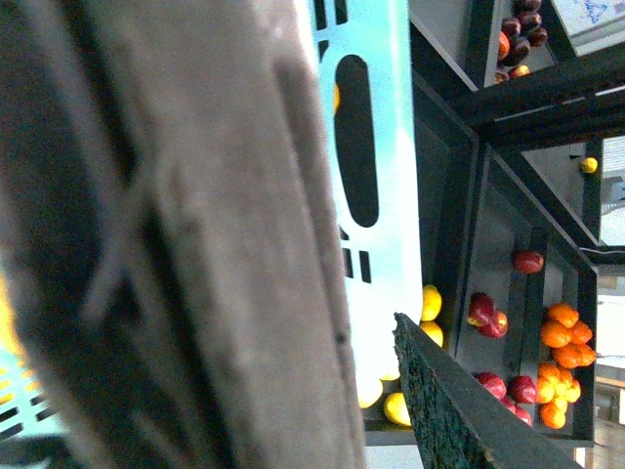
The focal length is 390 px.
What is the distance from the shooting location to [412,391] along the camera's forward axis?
0.086 m

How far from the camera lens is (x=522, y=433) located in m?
0.061

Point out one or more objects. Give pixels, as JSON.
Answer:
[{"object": "blurred handle", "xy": [196, 245]}, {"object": "brown handle", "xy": [177, 245]}]

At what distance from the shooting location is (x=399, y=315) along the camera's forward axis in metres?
0.094
